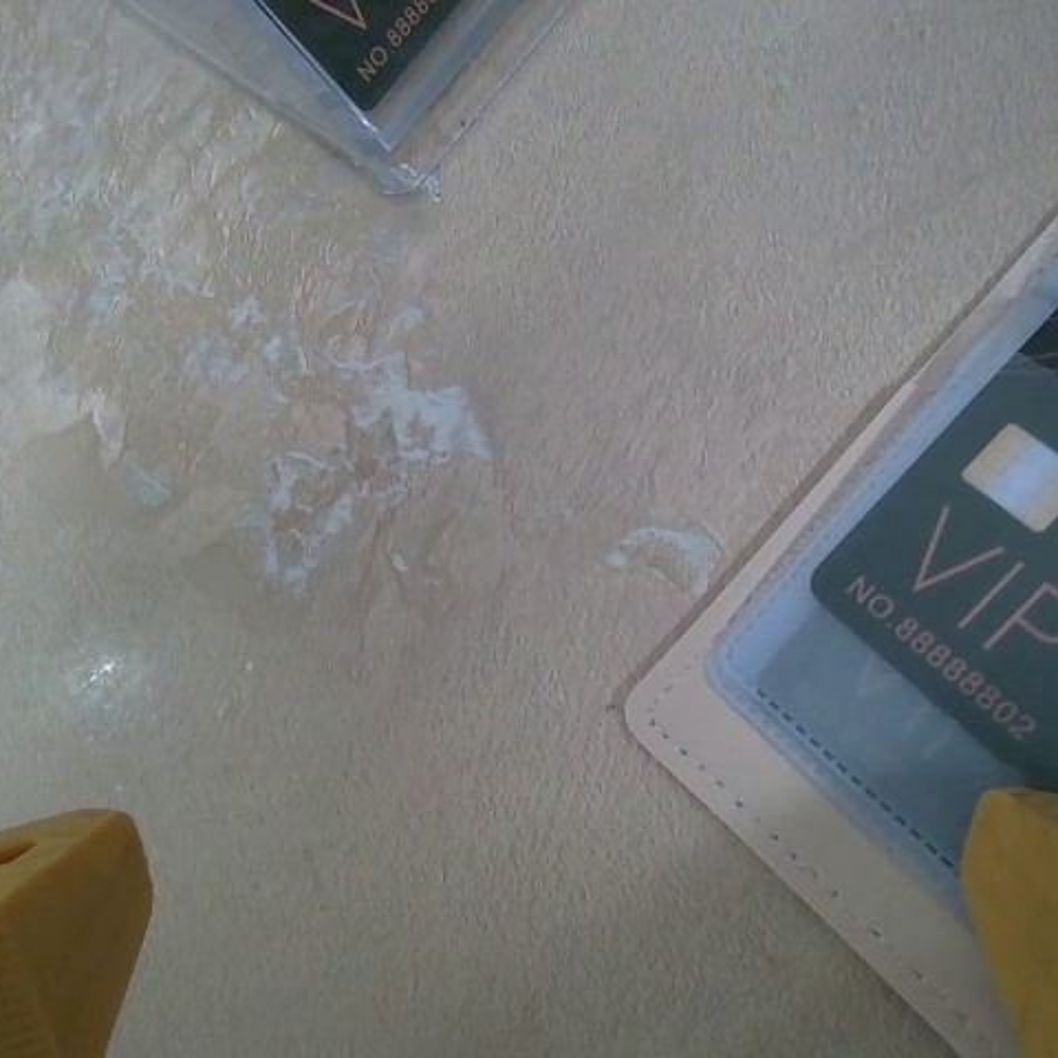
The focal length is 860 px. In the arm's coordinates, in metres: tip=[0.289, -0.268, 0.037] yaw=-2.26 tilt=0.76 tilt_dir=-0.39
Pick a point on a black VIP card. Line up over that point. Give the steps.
Black VIP card: pixel (364, 42)
Spot straight below the gripper: (591, 823)
Offset right in the picture ~ -0.030 m
Offset up in the picture ~ 0.117 m
Picture right, in the arm's axes = (cos(yaw), sin(yaw)) = (cos(-2.26), sin(-2.26)) = (-0.636, -0.772)
Picture up, in the arm's axes = (-sin(yaw), cos(yaw)) = (0.772, -0.636)
Move = offset right * picture right + offset up * picture up = -0.030 * (-0.636, -0.772) + 0.117 * (0.772, -0.636) = (0.109, -0.051) m
Target = tip + move = (0.289, -0.268) + (0.109, -0.051) = (0.398, -0.319) m
Distance to move = sqrt(0.109**2 + (-0.051)**2) = 0.120 m
Lined up before moving (within 0.02 m)? 0.120 >= 0.02, so no
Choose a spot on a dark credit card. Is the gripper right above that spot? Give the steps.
Dark credit card: pixel (1050, 574)
Spot straight below the gripper: (591, 823)
Offset right in the picture ~ 0.058 m
Offset up in the picture ~ 0.029 m
Picture right, in the arm's axes = (cos(yaw), sin(yaw)) = (cos(-2.26), sin(-2.26)) = (-0.636, -0.772)
Picture up, in the arm's axes = (-sin(yaw), cos(yaw)) = (0.772, -0.636)
Move = offset right * picture right + offset up * picture up = 0.058 * (-0.636, -0.772) + 0.029 * (0.772, -0.636) = (-0.015, -0.063) m
Target = tip + move = (0.289, -0.268) + (-0.015, -0.063) = (0.274, -0.331) m
Distance to move = sqrt((-0.015)**2 + (-0.063)**2) = 0.065 m
Lined up (within 0.02 m)? 0.065 >= 0.02, so no
